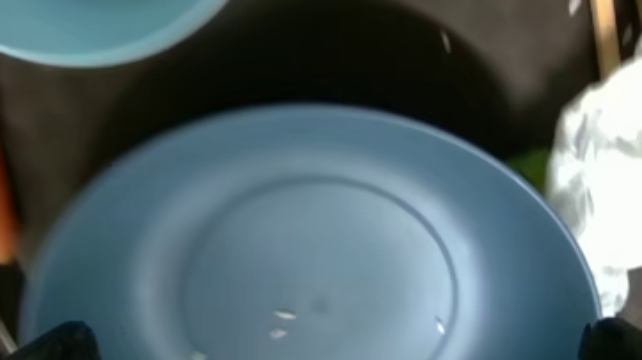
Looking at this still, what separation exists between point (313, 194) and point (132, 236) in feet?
0.230

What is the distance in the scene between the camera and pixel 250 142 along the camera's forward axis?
207mm

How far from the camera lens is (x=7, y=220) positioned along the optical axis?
0.225m

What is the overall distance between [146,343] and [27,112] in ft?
0.342

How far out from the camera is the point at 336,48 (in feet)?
0.686

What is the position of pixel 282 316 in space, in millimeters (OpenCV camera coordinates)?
(-16, 58, 252)

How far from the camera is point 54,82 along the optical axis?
21.7cm

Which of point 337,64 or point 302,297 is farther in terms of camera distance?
point 302,297

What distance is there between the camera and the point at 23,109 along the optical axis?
221 mm

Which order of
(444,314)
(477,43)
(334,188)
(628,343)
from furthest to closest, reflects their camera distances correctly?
(444,314) > (334,188) > (477,43) > (628,343)

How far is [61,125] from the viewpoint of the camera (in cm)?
22.4

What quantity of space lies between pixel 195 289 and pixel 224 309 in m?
0.015

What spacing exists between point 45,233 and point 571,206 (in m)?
0.206

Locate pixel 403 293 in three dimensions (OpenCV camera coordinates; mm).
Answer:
(35, 48, 247)

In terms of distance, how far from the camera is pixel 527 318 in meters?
0.224

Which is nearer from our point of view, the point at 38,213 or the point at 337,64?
the point at 337,64

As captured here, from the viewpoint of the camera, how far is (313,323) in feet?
0.832

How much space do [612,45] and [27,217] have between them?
0.775ft

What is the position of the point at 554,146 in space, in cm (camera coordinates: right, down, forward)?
(8.4, -1.2, 20.3)

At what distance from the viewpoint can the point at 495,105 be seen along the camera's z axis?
0.707 ft

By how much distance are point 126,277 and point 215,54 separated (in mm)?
93

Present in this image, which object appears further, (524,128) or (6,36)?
(524,128)

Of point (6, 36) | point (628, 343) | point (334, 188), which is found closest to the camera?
point (628, 343)
